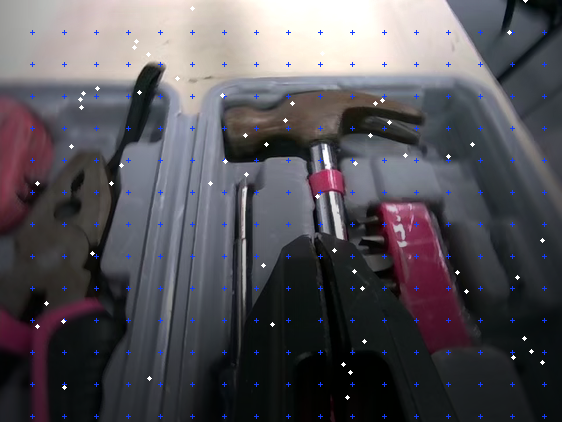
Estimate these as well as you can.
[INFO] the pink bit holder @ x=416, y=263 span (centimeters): 4
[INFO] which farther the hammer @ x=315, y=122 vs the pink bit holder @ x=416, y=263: hammer
